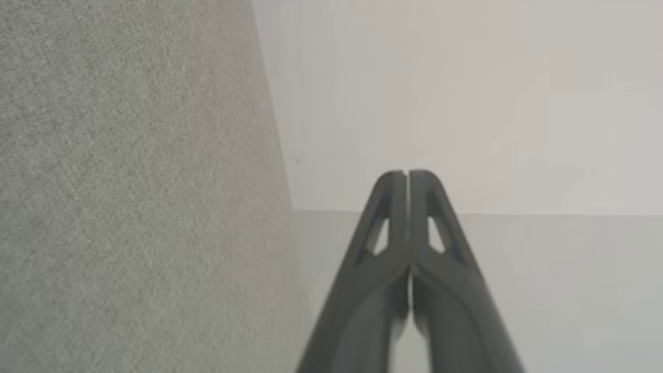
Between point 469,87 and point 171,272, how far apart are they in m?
0.454

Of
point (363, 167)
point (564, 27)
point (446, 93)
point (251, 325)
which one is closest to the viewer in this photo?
point (251, 325)

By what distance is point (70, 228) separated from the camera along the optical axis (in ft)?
0.680

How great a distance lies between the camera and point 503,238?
0.785 m

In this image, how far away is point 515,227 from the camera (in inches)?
30.10

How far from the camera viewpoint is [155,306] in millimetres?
271

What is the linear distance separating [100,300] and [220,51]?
15.9cm

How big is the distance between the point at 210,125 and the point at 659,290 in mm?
779

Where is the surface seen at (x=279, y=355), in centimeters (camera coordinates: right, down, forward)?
(-4.3, 14.6, 49.4)

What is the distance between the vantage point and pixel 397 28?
1.964 ft

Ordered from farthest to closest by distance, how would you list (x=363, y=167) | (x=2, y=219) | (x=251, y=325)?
(x=363, y=167) → (x=251, y=325) → (x=2, y=219)

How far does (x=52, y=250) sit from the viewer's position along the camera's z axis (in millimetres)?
200

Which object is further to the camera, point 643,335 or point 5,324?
point 643,335

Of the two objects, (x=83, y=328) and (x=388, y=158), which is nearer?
(x=83, y=328)

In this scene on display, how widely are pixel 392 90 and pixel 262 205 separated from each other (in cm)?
30.6

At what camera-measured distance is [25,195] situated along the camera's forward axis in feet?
0.608

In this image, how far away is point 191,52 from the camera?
0.926 ft

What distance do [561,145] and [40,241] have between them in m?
0.601

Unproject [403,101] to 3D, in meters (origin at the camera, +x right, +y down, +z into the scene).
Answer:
(0.094, -0.113, 0.664)

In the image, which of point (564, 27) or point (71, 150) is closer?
point (71, 150)

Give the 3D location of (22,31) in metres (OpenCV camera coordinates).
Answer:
(-0.099, -0.050, 0.173)

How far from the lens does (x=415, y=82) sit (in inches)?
25.21

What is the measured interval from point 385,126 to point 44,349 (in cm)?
54.5
